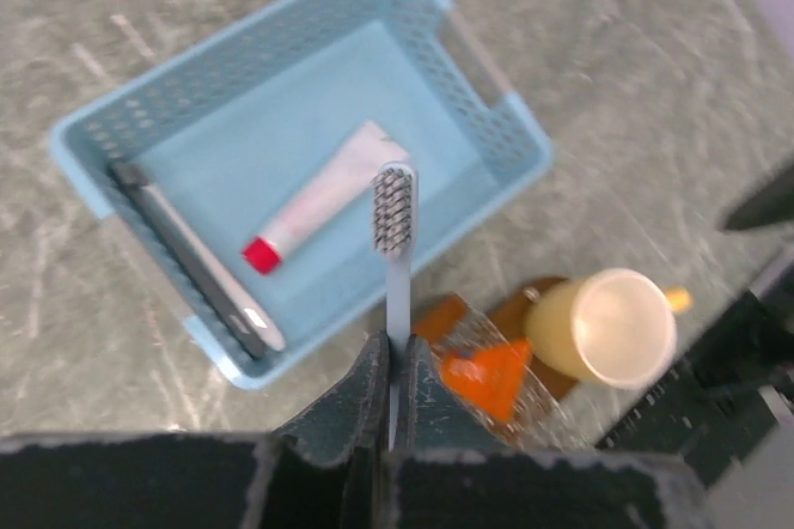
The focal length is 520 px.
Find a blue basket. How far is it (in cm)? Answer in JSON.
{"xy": [233, 121], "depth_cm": 42.6}
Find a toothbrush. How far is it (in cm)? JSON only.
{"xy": [395, 182], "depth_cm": 11.9}
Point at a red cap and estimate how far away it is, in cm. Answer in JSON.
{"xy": [262, 256], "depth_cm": 39.4}
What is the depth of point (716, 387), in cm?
52.0
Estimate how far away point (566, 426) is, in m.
0.48
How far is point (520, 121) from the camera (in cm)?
40.7
